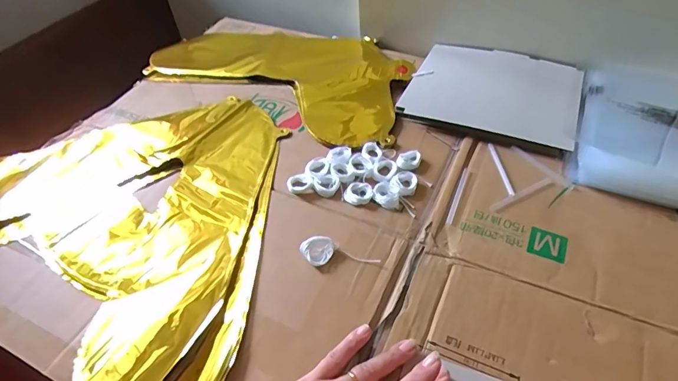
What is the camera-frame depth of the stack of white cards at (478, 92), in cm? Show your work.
Opposite edges: (408, 83), (577, 122)
True size parallel to the image plane ~ 21.9 cm
Apparent size = sqrt((577 - 408)**2 + (122 - 83)**2) = 173 px
Focal length ~ 440 px
Depth = focal length * true size / apparent size = 440 * 21.9 / 173 = 55.7 cm
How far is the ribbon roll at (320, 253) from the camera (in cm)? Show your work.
Opposite edges: (305, 259), (332, 239)
True size parallel to the image plane ~ 3.2 cm
Apparent size = sqrt((332 - 305)**2 + (259 - 239)**2) = 34 px
Depth = focal length * true size / apparent size = 440 * 3.2 / 34 = 41.4 cm
